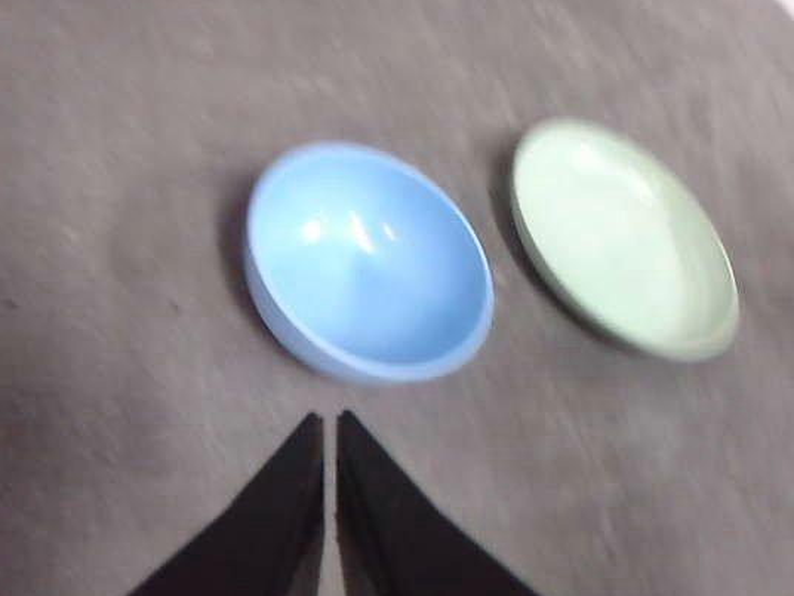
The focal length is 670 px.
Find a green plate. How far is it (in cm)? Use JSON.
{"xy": [622, 236], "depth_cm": 52.1}
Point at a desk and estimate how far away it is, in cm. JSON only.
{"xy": [39, 211], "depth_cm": 33.2}
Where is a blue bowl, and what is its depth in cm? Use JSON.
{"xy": [368, 261], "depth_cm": 39.0}
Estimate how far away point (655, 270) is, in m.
0.516
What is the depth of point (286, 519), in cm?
8.4
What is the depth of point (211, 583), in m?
0.072
